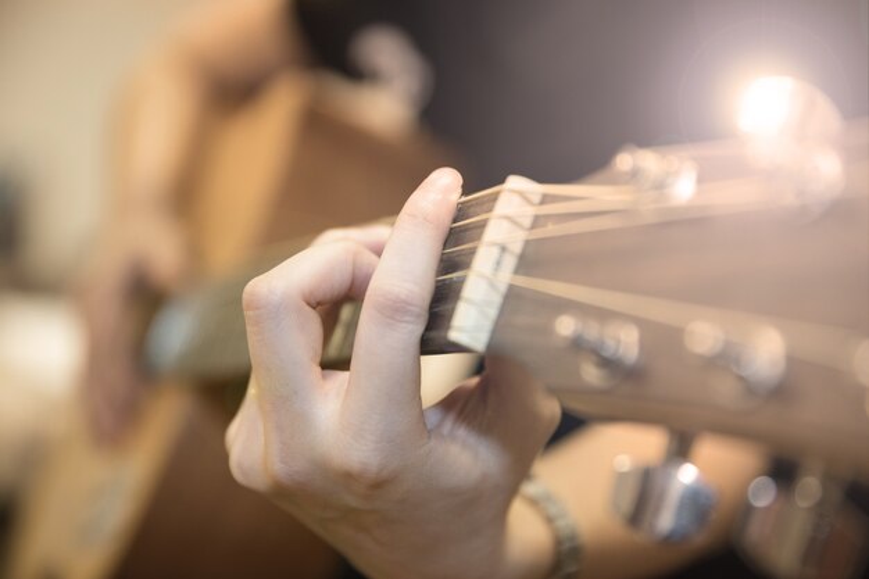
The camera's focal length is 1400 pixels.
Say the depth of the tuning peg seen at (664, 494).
276 mm
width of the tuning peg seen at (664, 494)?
20 mm
